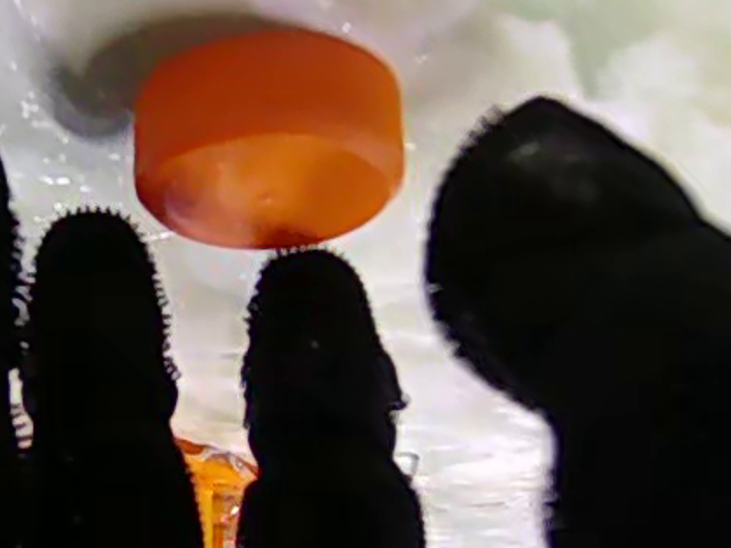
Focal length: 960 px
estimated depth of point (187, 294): 18.9 centimeters
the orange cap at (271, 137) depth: 11.1 centimeters
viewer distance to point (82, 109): 12.4 centimeters
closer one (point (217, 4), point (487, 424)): point (217, 4)
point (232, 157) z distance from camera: 11.4 centimeters
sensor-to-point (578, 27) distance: 12.1 centimeters
